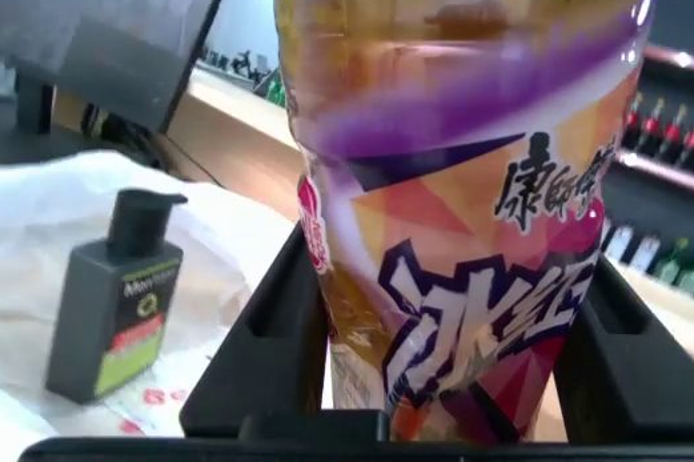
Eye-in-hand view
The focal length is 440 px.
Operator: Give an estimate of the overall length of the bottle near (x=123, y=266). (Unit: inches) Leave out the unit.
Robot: 5.5
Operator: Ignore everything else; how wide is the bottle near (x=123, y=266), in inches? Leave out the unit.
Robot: 2.6
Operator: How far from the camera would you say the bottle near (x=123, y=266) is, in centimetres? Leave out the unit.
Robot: 25.9
